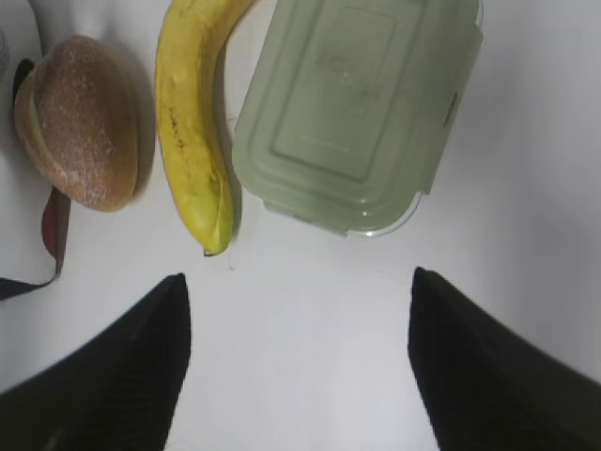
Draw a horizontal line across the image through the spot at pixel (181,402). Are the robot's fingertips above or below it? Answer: In the image, the robot's fingertips are above the spot at pixel (181,402).
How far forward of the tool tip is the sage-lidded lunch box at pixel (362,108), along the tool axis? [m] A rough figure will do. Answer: Close to 0.13 metres.
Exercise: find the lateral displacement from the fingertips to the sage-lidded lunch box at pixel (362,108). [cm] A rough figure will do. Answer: 3 centimetres to the right, more or less.
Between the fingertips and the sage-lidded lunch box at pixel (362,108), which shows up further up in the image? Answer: The sage-lidded lunch box at pixel (362,108) is further up in the image.
